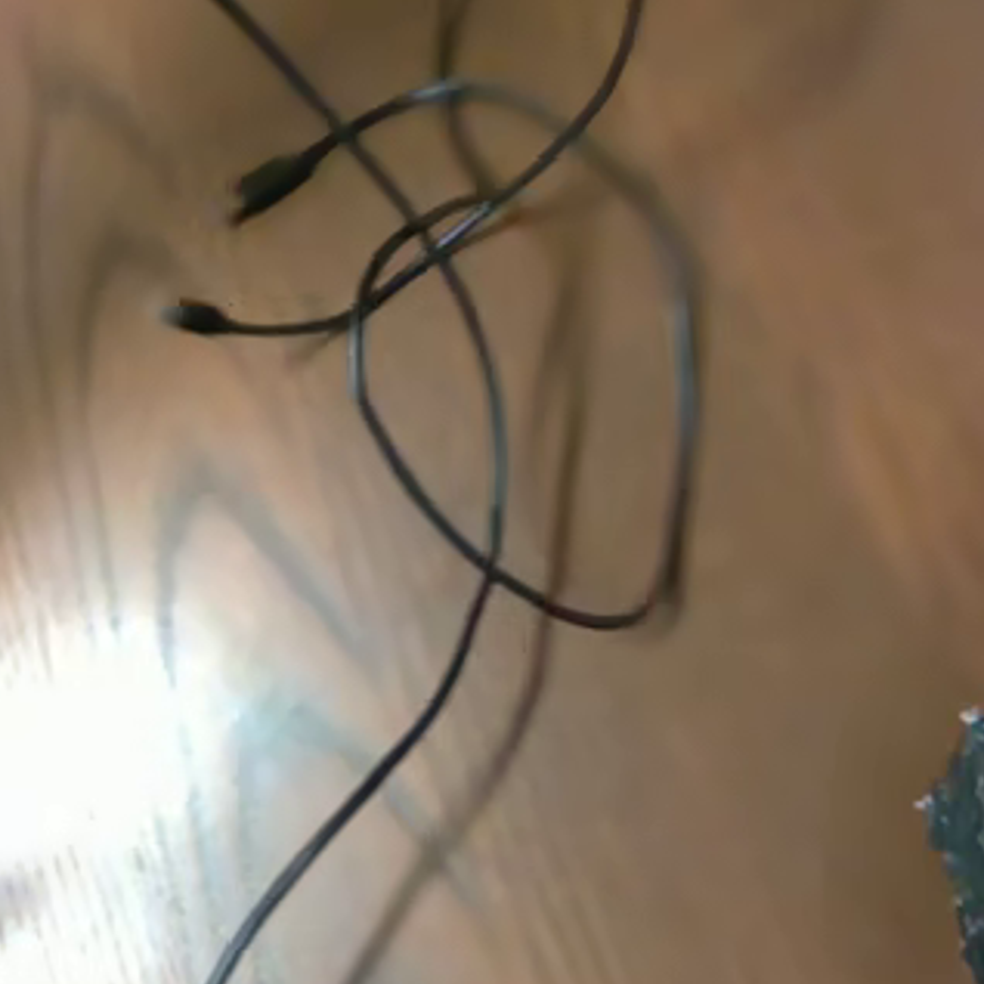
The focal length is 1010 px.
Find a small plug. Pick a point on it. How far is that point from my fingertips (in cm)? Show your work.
Where the fingertips would meet: pixel (415, 831), depth ≈ 9.5 cm
Small plug: pixel (286, 171), depth ≈ 41.8 cm
Ahead = object depth - fingertip depth = 41.8 - 9.5 = 32.3 cm
Right of the fingertips ≈ -5.5 cm
Down from the fingertips ≈ -15.6 cm
Straight-line distance = √(ahead² + right² + down²) = √(32.3² + (-5.5)² + (-15.6)²) = 36.3 cm
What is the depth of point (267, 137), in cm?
42.4
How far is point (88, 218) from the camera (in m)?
0.427
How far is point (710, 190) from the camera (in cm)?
38.9
